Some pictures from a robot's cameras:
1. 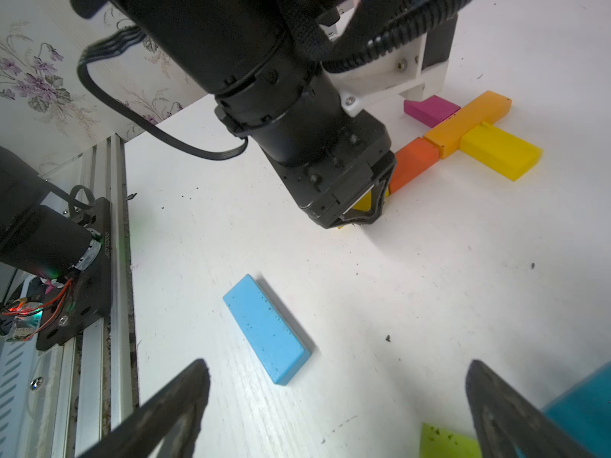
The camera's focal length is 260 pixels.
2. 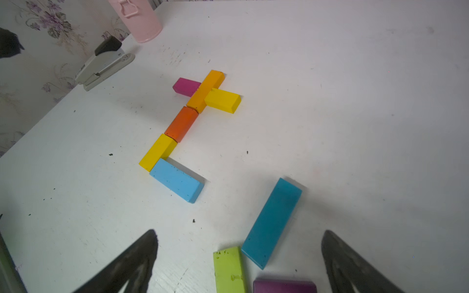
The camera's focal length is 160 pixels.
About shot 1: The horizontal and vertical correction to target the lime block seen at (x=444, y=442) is 0.059 m to the right and 0.067 m down.
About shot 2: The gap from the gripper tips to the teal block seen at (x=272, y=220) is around 0.105 m.
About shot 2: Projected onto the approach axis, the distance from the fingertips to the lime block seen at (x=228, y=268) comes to 0.038 m.
